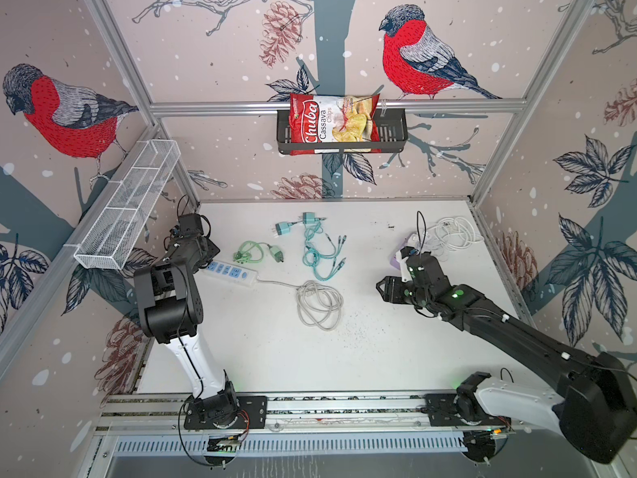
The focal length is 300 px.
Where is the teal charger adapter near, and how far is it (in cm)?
(282, 229), 111.8 cm
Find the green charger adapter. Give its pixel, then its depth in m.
(277, 255), 1.025 m
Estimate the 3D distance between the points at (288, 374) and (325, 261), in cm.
38.5
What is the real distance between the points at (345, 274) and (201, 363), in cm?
55.3
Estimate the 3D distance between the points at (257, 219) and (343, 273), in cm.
41.0
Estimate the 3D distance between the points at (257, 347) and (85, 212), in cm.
56.5
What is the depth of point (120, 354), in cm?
82.2
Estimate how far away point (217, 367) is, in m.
0.66
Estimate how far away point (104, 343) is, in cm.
77.6
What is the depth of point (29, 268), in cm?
58.0
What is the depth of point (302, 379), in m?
0.80
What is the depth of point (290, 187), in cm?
125.4
